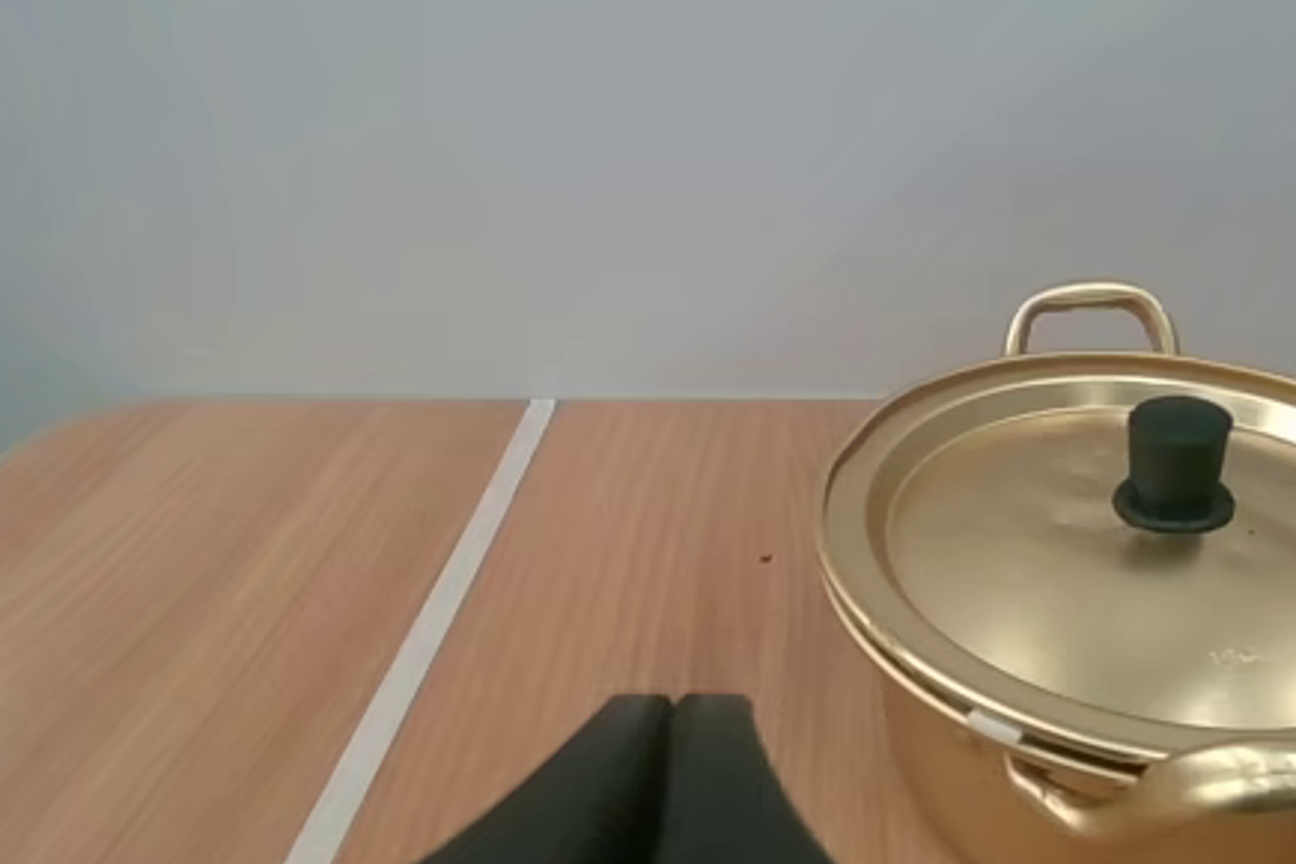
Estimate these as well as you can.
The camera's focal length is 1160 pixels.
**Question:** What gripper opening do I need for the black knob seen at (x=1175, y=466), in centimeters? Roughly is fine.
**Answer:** 2 cm.

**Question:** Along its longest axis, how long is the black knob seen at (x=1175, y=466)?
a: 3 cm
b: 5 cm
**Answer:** a

